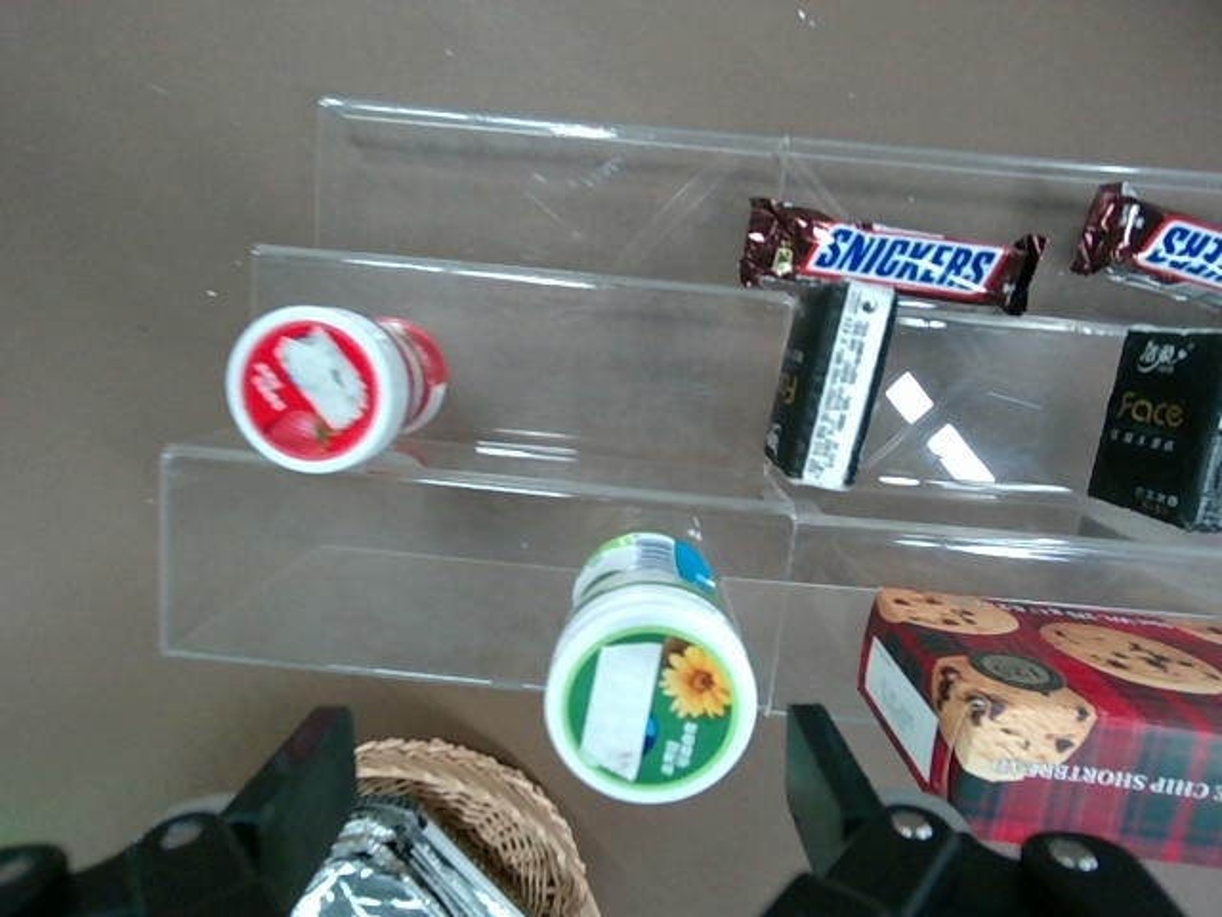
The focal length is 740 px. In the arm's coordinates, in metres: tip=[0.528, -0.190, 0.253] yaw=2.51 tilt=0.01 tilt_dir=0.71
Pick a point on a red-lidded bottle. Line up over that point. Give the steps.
Red-lidded bottle: at (329, 388)
Where the gripper would land: (581, 656)
Gap right in the picture: about -0.084 m
Gap up in the picture: about 0.066 m
Picture right, in the arm's axes = (cos(yaw), sin(yaw)) = (cos(2.51), sin(2.51)) = (-0.807, 0.590)
Picture up, in the arm's axes = (-sin(yaw), cos(yaw)) = (-0.590, -0.807)
Move = gap right * picture right + gap up * picture up = -0.084 * (-0.807, 0.590) + 0.066 * (-0.590, -0.807) = (0.029, -0.103) m
New position = tip + move = (0.528, -0.190) + (0.029, -0.103) = (0.557, -0.293) m
Length of the move = sqrt(0.029^2 + (-0.103)^2) = 0.107 m
Already lined up (within 0.02 m)? 0.107 >= 0.02, so no
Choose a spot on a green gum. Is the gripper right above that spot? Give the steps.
Green gum: at (650, 684)
Where the gripper would land: (581, 656)
Gap right in the picture: about 0.017 m
Gap up in the picture: about -0.008 m
Picture right, in the arm's axes = (cos(yaw), sin(yaw)) = (cos(2.51), sin(2.51)) = (-0.807, 0.590)
Picture up, in the arm's axes = (-sin(yaw), cos(yaw)) = (-0.590, -0.807)
Move = gap right * picture right + gap up * picture up = 0.017 * (-0.807, 0.590) + (-0.008) * (-0.590, -0.807) = (-0.009, 0.016) m
New position = tip + move = (0.528, -0.190) + (-0.009, 0.016) = (0.519, -0.174) m
Length of the move = sqrt((-0.009)^2 + 0.016^2) = 0.018 m
Lined up (within 0.02 m)? 0.018 < 0.02, so yes
